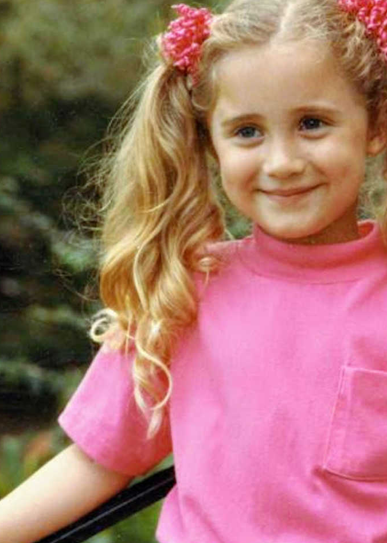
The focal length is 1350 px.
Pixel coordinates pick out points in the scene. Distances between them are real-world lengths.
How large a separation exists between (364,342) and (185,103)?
511mm

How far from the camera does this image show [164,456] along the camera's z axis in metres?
2.36

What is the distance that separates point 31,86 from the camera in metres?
5.32

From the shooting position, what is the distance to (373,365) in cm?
206

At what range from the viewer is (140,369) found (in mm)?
2202

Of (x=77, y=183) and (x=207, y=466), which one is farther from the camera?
(x=77, y=183)

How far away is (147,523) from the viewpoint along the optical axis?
154 inches

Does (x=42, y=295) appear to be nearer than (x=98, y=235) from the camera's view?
No

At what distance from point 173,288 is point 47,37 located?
10.9ft

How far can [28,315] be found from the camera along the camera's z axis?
456 cm

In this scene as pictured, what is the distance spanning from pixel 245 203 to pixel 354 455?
425 millimetres

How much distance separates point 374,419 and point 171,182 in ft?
1.79

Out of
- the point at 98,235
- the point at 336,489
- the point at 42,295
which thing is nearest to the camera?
the point at 336,489

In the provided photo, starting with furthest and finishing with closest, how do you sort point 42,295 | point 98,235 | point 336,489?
1. point 42,295
2. point 98,235
3. point 336,489

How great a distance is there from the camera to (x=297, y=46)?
2049 millimetres

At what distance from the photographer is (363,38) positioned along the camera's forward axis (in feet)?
7.00

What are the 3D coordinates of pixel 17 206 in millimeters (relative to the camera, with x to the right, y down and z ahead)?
(-572, -210, 4405)

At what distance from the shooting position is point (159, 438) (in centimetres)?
229

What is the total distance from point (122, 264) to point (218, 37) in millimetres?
413

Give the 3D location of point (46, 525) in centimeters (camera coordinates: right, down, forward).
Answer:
(-25, 42, 227)

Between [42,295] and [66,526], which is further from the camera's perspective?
[42,295]

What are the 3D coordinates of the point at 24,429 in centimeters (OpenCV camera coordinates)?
(-58, 54, 467)

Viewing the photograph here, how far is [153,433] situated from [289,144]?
1.80 feet
